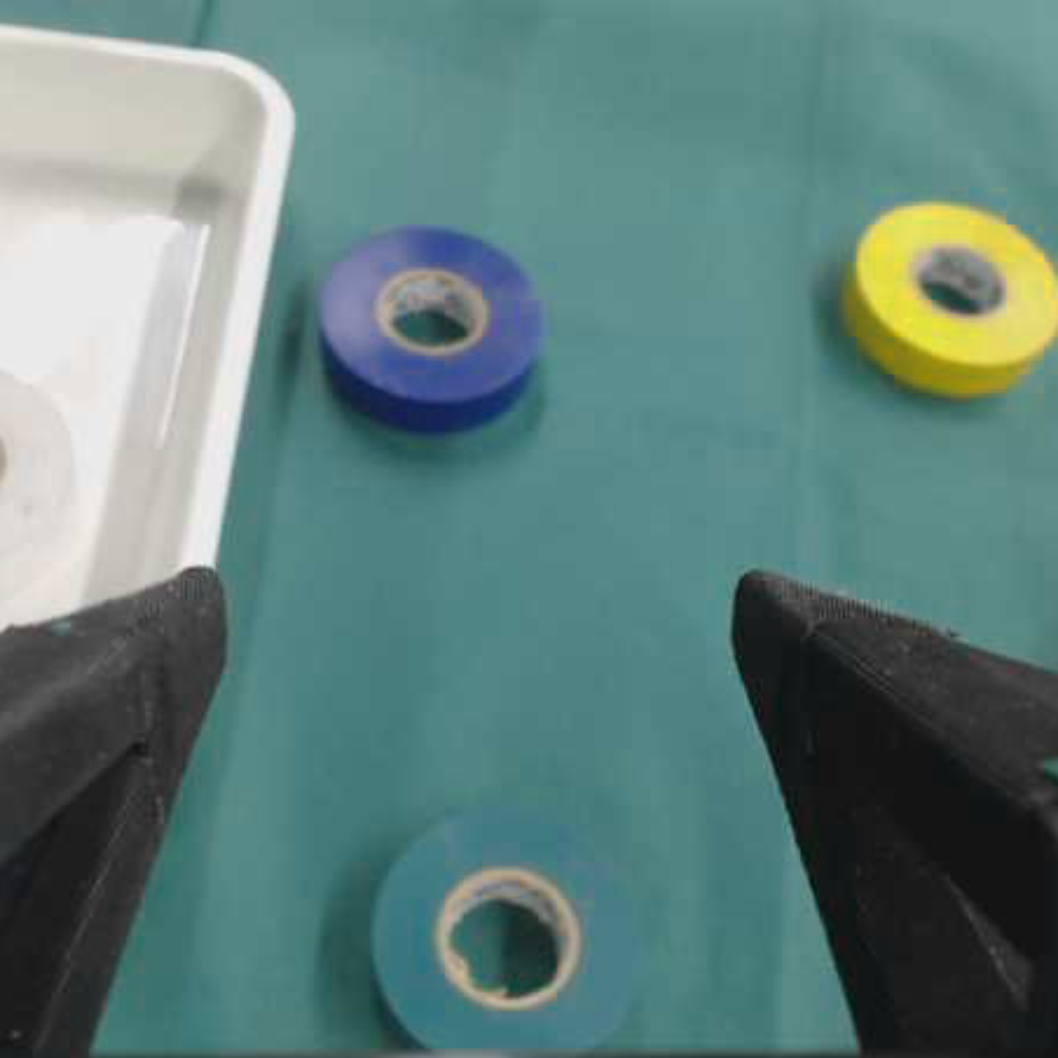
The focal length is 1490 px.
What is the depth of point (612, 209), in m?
0.549
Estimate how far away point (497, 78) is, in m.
0.577
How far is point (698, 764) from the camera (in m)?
0.440
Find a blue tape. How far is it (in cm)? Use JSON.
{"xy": [427, 387], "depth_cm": 47.6}
